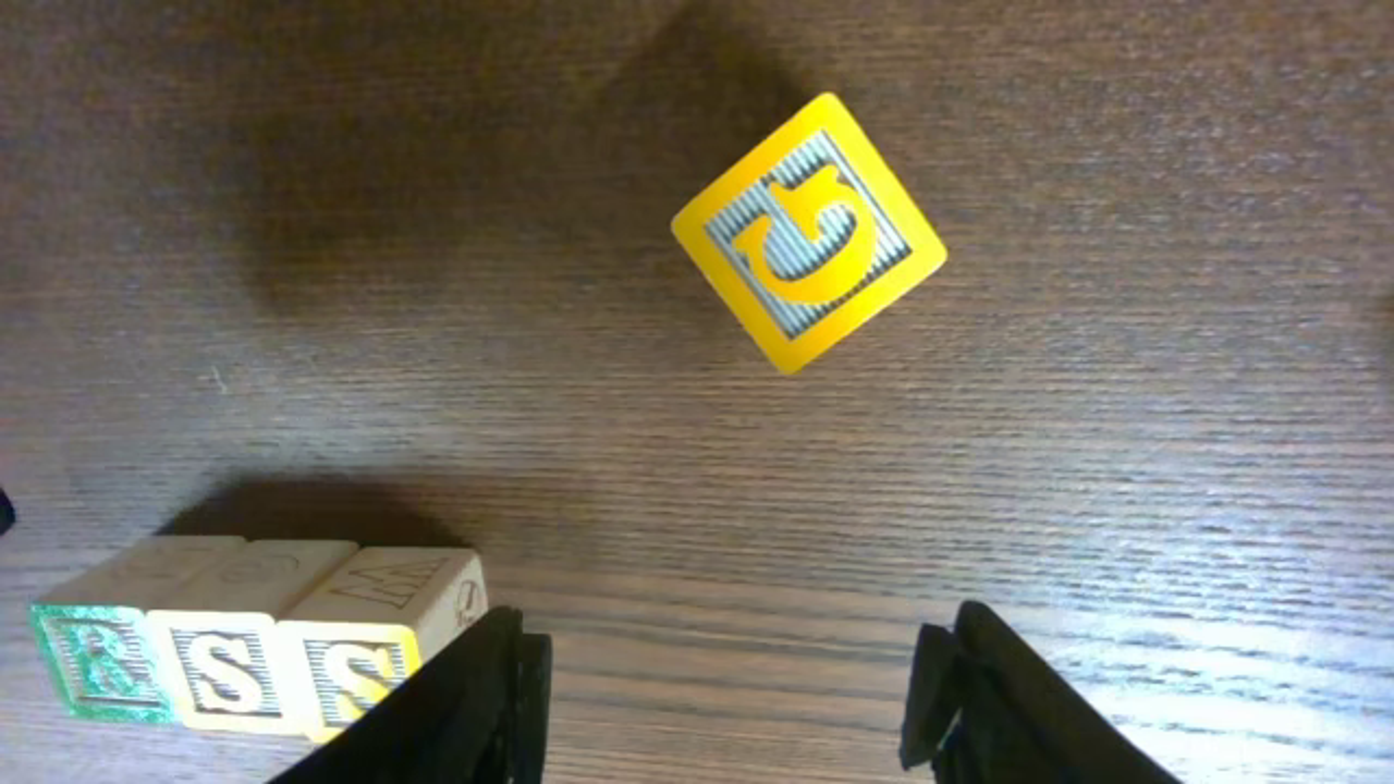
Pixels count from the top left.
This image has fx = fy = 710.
[request] Would you mind estimating how wide the yellow-bordered cube at (806, 236) is?
[reply] 3.0 cm
[request] Camera distance of the yellow-bordered cube at (806, 236)?
[reply] 10.5 cm
